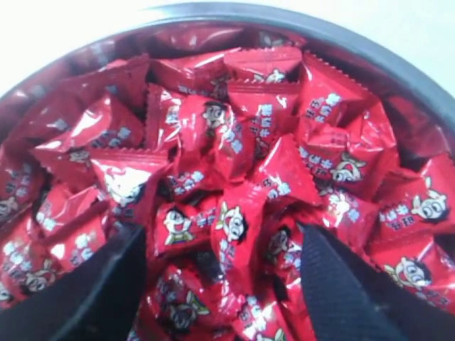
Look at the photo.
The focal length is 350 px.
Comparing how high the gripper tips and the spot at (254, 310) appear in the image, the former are higher.
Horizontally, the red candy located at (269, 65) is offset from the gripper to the right.
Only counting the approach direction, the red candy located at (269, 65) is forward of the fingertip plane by 0.04 m.
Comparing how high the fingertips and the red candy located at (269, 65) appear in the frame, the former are lower.
